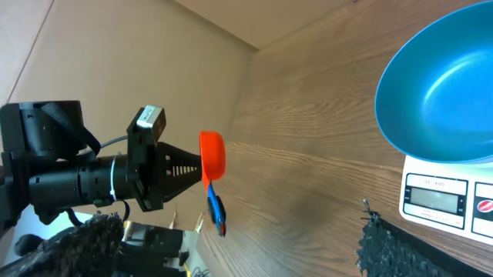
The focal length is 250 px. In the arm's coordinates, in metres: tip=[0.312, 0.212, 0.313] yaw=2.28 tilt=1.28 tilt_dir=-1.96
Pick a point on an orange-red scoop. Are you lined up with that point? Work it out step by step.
Orange-red scoop: at (212, 158)
Where the gripper would land if lowered vertically: right of the picture
Error right in the picture ≈ -0.148 m
Error up in the picture ≈ 0.116 m
Picture right, in the arm's axes = (cos(yaw), sin(yaw)) = (cos(2.28), sin(2.28)) = (-0.651, 0.759)
Picture up, in the arm's axes = (-sin(yaw), cos(yaw)) = (-0.759, -0.651)
Move = error right × picture right + error up × picture up = -0.148 × (-0.651, 0.759) + 0.116 × (-0.759, -0.651) = (0.008, -0.188) m
New position = tip + move = (0.312, 0.212) + (0.008, -0.188) = (0.320, 0.024) m
Length of the move = √(0.008² + (-0.188)²) = 0.188 m
Lined up (within 0.02 m)? 0.188 ≥ 0.02, so no
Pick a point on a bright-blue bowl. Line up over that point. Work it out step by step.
Bright-blue bowl: at (439, 85)
Where the gripper would land if lowered vertically: right of the picture
Error right in the picture ≈ 0.029 m (as if seen from straight overhead; perspective puts the point's pixel left of the landing spot)
Error up in the picture ≈ 0.209 m
Picture right, in the arm's axes = (cos(yaw), sin(yaw)) = (cos(2.28), sin(2.28)) = (-0.651, 0.759)
Picture up, in the arm's axes = (-sin(yaw), cos(yaw)) = (-0.759, -0.651)
Move = error right × picture right + error up × picture up = 0.029 × (-0.651, 0.759) + 0.209 × (-0.759, -0.651) = (-0.178, -0.114) m
New position = tip + move = (0.312, 0.212) + (-0.178, -0.114) = (0.134, 0.098) m
Length of the move = √((-0.178)² + (-0.114)²) = 0.211 m
Lined up before moving (within 0.02 m)? 0.211 ≥ 0.02, so no
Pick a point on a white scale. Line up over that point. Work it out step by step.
White scale: at (443, 196)
Where the gripper would land if lowered vertically: right of the picture
Error right in the picture ≈ -0.028 m
Error up in the picture ≈ 0.085 m
Picture right, in the arm's axes = (cos(yaw), sin(yaw)) = (cos(2.28), sin(2.28)) = (-0.651, 0.759)
Picture up, in the arm's axes = (-sin(yaw), cos(yaw)) = (-0.759, -0.651)
Move = error right × picture right + error up × picture up = -0.028 × (-0.651, 0.759) + 0.085 × (-0.759, -0.651) = (-0.046, -0.077) m
New position = tip + move = (0.312, 0.212) + (-0.046, -0.077) = (0.266, 0.135) m
Length of the move = √((-0.046)² + (-0.077)²) = 0.090 m
Lined up before moving (within 0.02 m)? 0.090 ≥ 0.02, so no
